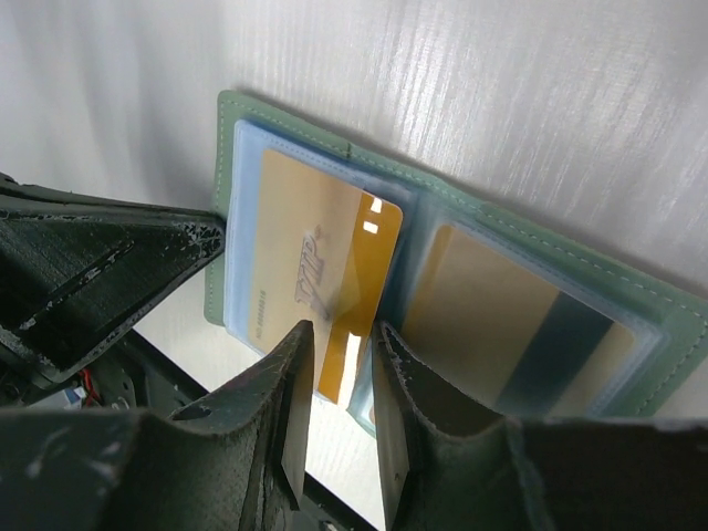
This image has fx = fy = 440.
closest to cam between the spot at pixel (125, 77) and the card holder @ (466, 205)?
the card holder @ (466, 205)
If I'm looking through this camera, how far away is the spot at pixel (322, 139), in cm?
13.7 centimeters
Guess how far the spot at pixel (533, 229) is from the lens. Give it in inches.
4.1 inches
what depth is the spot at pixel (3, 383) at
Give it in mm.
144 millimeters
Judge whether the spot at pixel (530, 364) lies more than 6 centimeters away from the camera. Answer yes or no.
yes
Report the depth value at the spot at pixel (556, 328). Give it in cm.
11.1 centimeters
